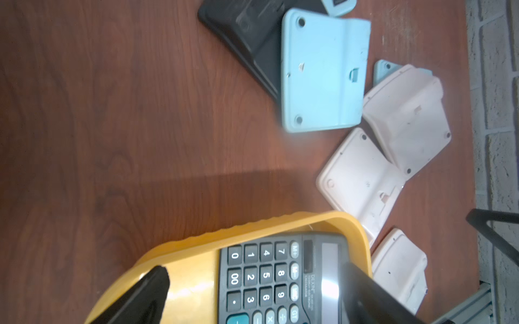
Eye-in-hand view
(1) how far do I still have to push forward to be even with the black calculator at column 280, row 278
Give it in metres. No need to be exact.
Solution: 0.06 metres
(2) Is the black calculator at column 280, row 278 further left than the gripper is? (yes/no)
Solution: No
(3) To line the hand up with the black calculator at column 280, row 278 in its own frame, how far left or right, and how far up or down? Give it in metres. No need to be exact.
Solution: Right 0.03 metres and down 0.10 metres
